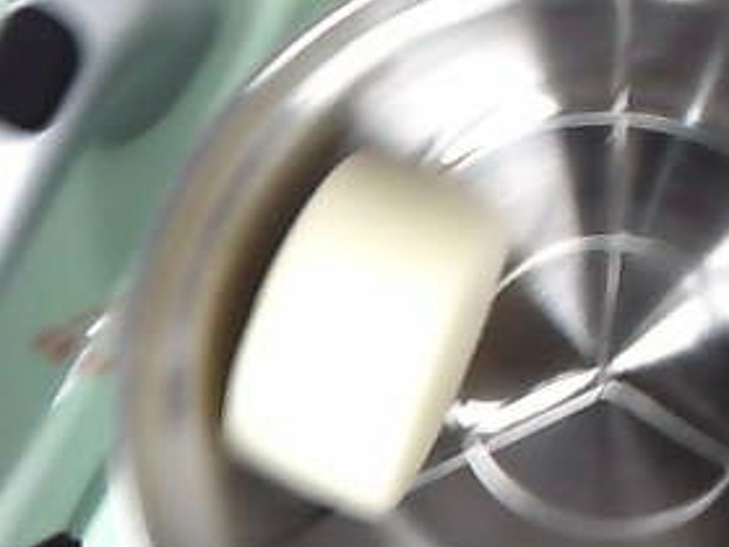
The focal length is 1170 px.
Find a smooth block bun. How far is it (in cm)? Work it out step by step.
Location: (360, 334)
Edges: (292, 485), (434, 172)
Apparent span = √((434 - 292)² + (485 - 172)²) = 344 px
True span ≈ 6.0 cm
Depth = focal length × true span / apparent span = 1170 × 6.0 / 344 = 20.4 cm
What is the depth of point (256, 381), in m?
0.20
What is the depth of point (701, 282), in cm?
21.9
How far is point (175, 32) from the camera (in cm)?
21.6
